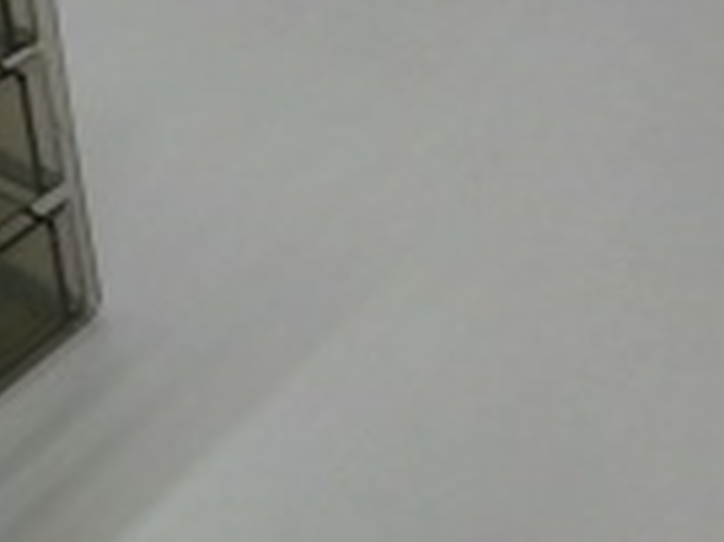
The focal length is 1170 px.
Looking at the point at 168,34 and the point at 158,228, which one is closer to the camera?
the point at 158,228

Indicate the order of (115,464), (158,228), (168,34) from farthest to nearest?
(168,34), (158,228), (115,464)

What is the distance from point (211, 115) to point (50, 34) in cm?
10.9

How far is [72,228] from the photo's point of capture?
9.54 inches

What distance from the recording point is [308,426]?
0.787ft

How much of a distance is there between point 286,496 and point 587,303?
3.43 inches

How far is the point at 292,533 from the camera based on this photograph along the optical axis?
0.220m

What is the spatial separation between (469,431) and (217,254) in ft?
0.252

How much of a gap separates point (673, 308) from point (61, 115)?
0.141m

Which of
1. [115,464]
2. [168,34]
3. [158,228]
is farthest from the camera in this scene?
[168,34]

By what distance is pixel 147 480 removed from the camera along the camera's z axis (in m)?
0.227

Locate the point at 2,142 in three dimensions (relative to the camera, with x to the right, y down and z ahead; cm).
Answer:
(-6.9, -2.5, 21.6)

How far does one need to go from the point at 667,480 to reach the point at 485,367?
43 mm

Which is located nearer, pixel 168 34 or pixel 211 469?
pixel 211 469

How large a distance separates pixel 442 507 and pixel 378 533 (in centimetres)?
1.4

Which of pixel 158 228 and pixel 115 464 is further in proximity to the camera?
pixel 158 228

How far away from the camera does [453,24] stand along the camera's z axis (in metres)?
0.362

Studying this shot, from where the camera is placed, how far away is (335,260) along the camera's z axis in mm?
279

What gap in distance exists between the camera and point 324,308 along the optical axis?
0.267 meters

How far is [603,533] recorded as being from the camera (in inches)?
8.84

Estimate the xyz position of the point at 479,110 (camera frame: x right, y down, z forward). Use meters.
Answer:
(0.030, -0.043, 0.328)

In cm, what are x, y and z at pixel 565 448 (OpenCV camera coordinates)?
(3.9, 3.6, 24.0)

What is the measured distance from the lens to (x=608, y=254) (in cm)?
28.4
